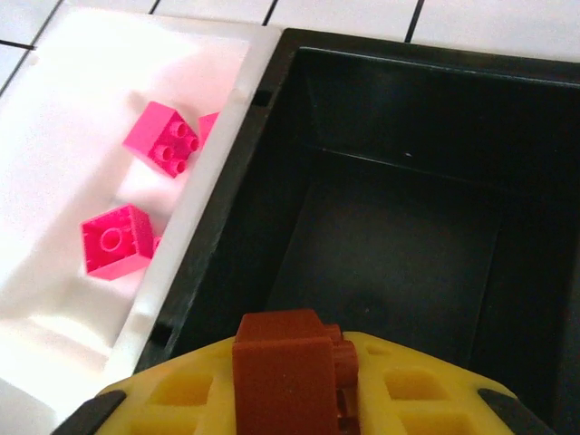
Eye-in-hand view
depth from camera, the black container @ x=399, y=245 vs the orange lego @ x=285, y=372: farther
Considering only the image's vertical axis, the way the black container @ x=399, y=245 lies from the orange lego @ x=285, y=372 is up.
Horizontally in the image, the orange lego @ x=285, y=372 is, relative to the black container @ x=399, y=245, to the left.
